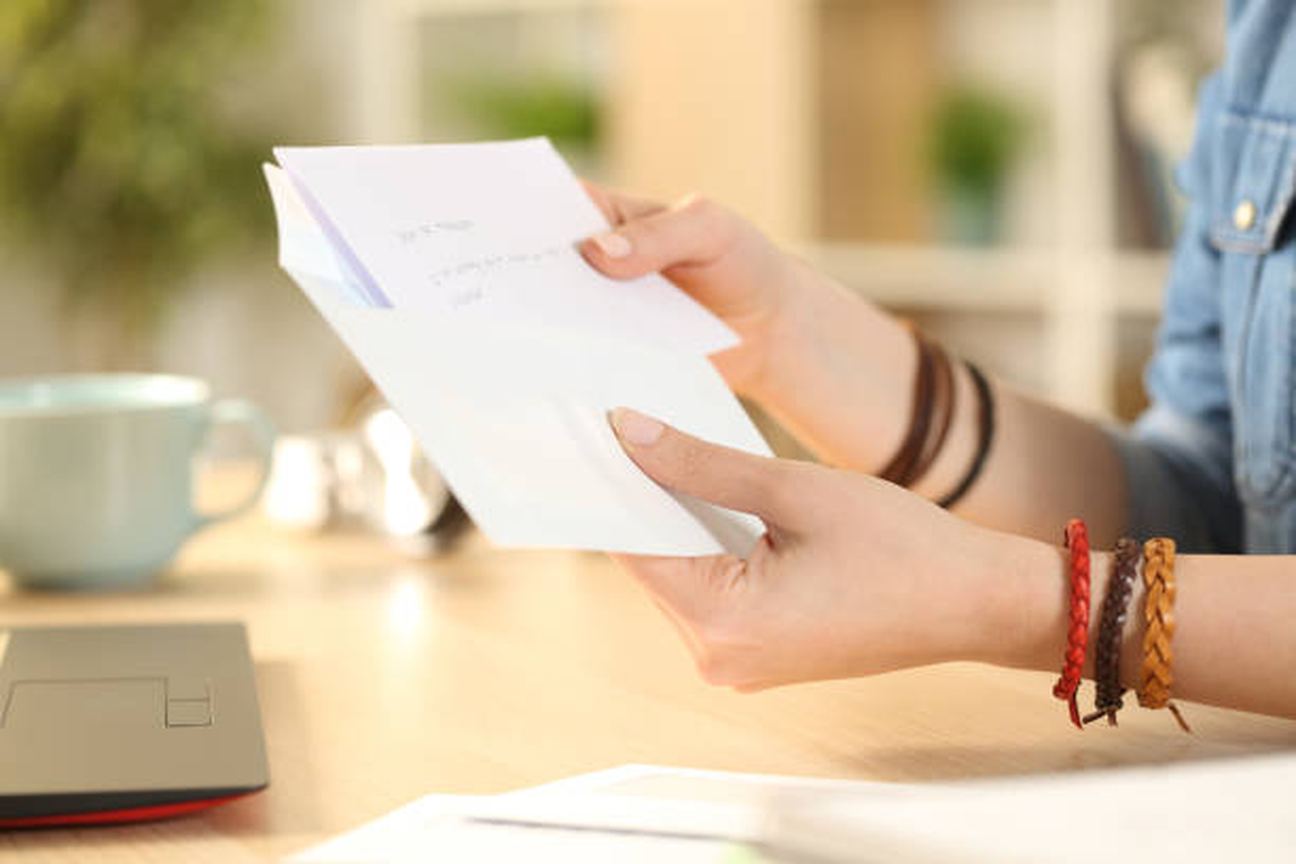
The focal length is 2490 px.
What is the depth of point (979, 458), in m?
1.078
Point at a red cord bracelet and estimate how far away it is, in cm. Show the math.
Position in the image: (1076, 619)
Endpoints: (1076, 727), (1081, 519)
Size in the image = √((1081 − 1076)² + (727 − 519)²) = 208 px
True size ≈ 6.7 cm
Depth = focal length × true size ÷ size in the image = 2490 × 6.7 ÷ 208 = 80.2 cm
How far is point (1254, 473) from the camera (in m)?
1.059
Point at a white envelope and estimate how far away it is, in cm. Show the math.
Position in the image: (528, 411)
Endpoints: (282, 263), (757, 538)
Size in the image = √((757 − 282)² + (538 − 263)²) = 549 px
True size ≈ 17.5 cm
Depth = focal length × true size ÷ size in the image = 2490 × 17.5 ÷ 549 = 79.4 cm
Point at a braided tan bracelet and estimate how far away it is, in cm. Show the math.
Position in the image: (1159, 627)
Endpoints: (1159, 538), (1180, 727)
Size in the image = √((1180 − 1159)² + (727 − 538)²) = 190 px
True size ≈ 6.1 cm
Depth = focal length × true size ÷ size in the image = 2490 × 6.1 ÷ 190 = 79.9 cm
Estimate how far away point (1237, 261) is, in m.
1.071
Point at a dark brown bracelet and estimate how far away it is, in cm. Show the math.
Position in the image: (1112, 632)
Endpoints: (1102, 716), (1127, 538)
Size in the image = √((1127 − 1102)² + (716 − 538)²) = 180 px
True size ≈ 5.9 cm
Depth = focal length × true size ÷ size in the image = 2490 × 5.9 ÷ 180 = 81.6 cm
